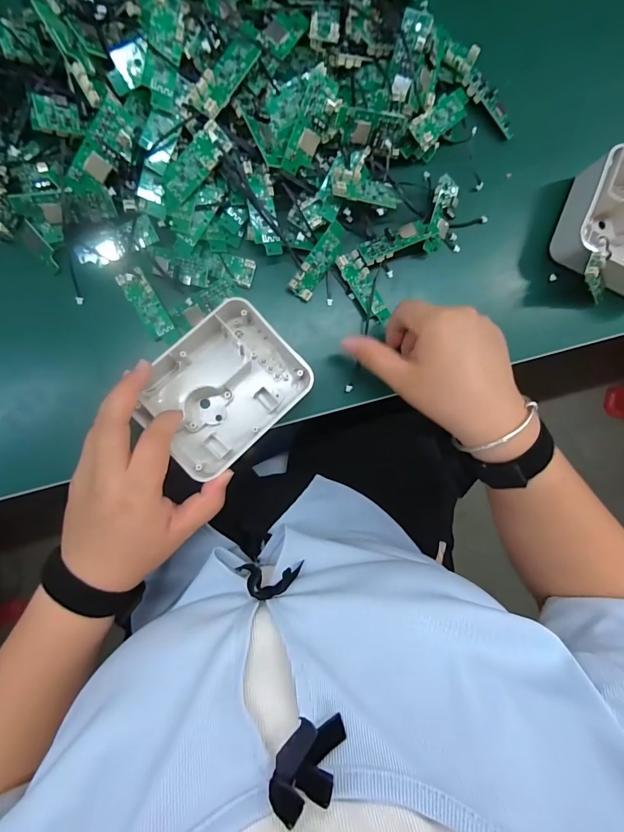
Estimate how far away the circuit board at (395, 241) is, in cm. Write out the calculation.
Edges: (358, 253), (441, 232)
True size ≈ 7.7 cm
Size in the image = sqrt((441 - 358)^2 + (253 - 232)^2) = 86 px
Focal length ≈ 370 px
Distance from the camera = focal length * true size / size in the image = 370 * 7.7 / 86 = 33.1 cm
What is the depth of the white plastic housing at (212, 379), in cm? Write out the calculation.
Edges: (170, 455), (287, 344)
True size ≈ 13.8 cm
Size in the image = sqrt((287 - 170)^2 + (455 - 344)^2) = 161 px
Distance from the camera = focal length * true size / size in the image = 370 * 13.8 / 161 = 31.7 cm
